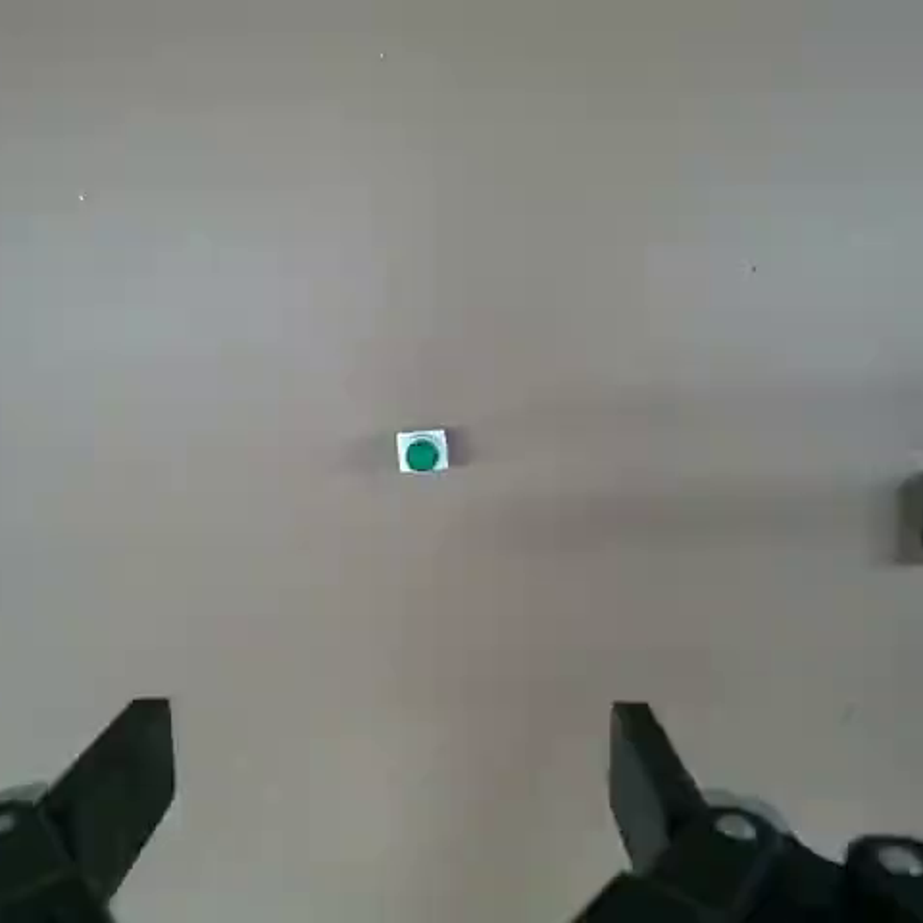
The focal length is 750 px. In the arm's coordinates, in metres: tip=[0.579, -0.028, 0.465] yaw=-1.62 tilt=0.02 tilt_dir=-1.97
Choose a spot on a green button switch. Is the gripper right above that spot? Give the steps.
Green button switch: at (420, 450)
Where the gripper would land: (422, 468)
Offset right in the image ≈ -0.002 m
Offset up in the image ≈ 0.012 m
Image right, in the arm's axes = (cos(yaw), sin(yaw)) = (cos(-1.62), sin(-1.62)) = (-0.049, -0.999)
Image up, in the arm's axes = (-sin(yaw), cos(yaw)) = (0.999, -0.049)
Move = offset right × image right + offset up × image up = -0.002 × (-0.049, -0.999) + 0.012 × (0.999, -0.049) = (0.012, 0.001) m
Target = tip + move = (0.579, -0.028) + (0.012, 0.001) = (0.591, -0.027) m
Length of the move = √(0.012² + 0.001²) = 0.012 m
Lined up (within 0.02 m)? 0.012 < 0.02, so yes
